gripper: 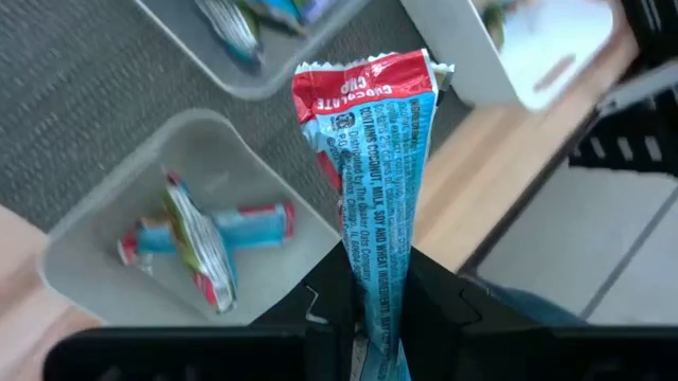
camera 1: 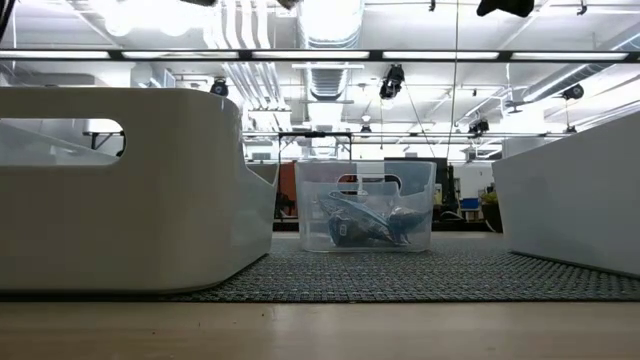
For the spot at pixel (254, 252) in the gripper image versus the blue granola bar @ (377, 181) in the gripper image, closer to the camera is the blue granola bar @ (377, 181) in the gripper image.
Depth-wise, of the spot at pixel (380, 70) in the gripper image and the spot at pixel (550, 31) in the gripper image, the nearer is the spot at pixel (380, 70) in the gripper image.
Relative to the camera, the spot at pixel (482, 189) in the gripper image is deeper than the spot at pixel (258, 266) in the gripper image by 9.4 centimetres.
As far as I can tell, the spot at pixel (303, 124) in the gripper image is 7.7 centimetres from the camera.
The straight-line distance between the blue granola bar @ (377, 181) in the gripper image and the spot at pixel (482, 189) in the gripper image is 36.0 centimetres.
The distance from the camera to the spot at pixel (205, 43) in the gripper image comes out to 26.4 centimetres.
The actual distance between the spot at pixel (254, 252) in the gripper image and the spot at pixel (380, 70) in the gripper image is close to 25.5 centimetres.
